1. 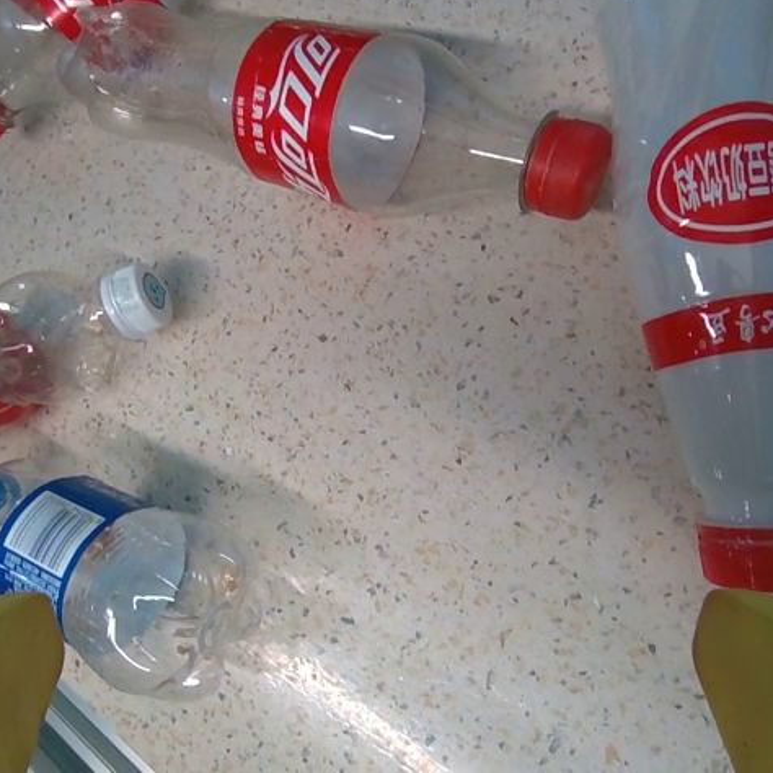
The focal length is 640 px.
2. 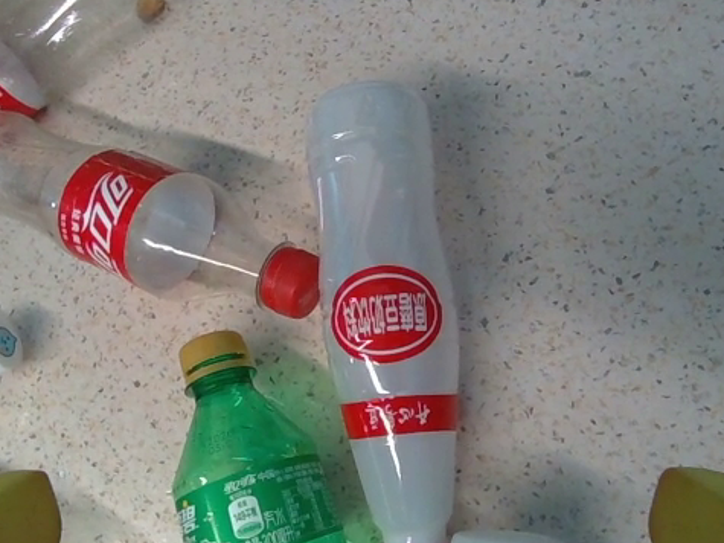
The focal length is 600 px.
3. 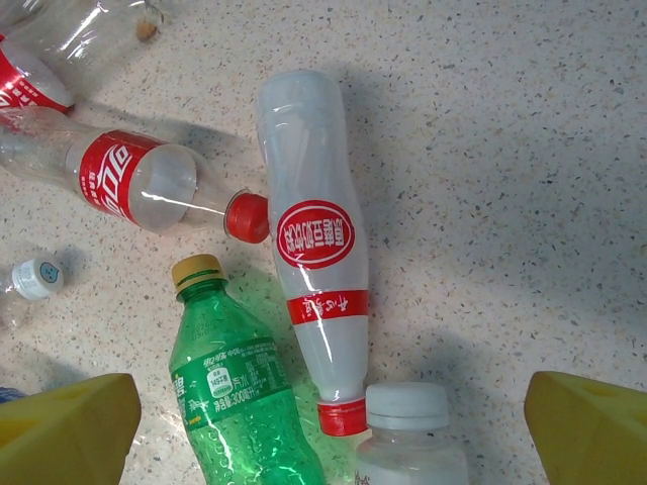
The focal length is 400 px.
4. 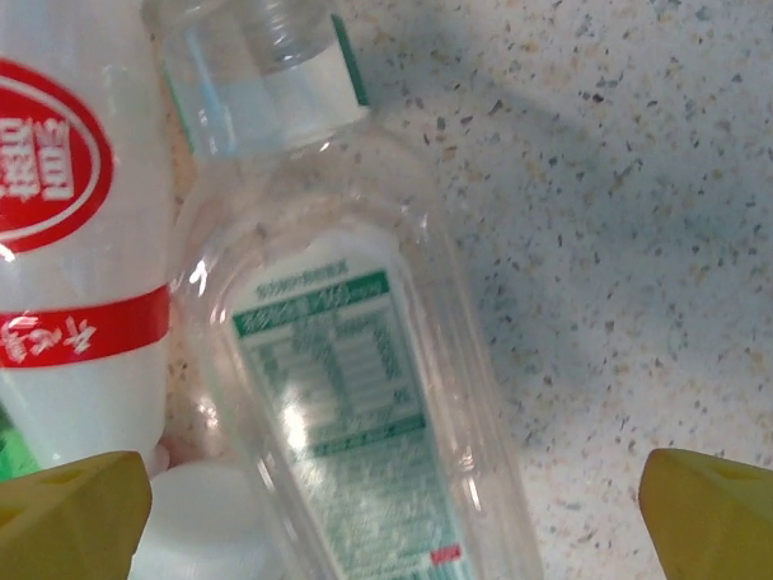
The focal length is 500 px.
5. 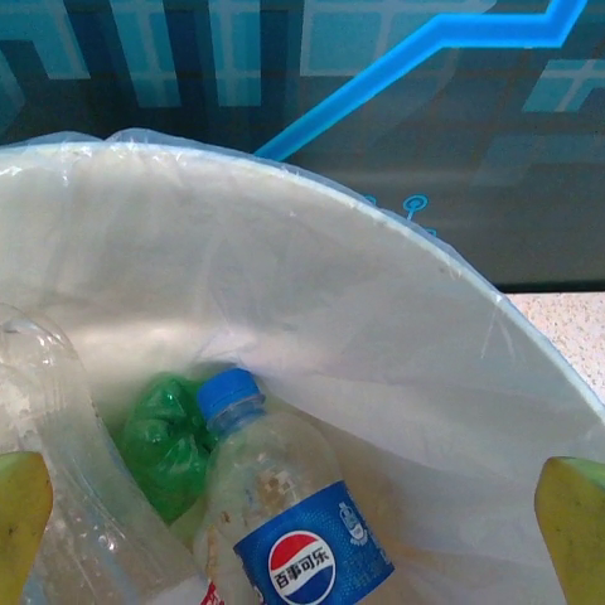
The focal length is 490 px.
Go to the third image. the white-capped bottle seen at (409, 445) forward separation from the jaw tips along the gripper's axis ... 0.05 metres
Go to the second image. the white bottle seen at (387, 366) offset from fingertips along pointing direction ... 0.12 metres
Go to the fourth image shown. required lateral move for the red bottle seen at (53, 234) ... left
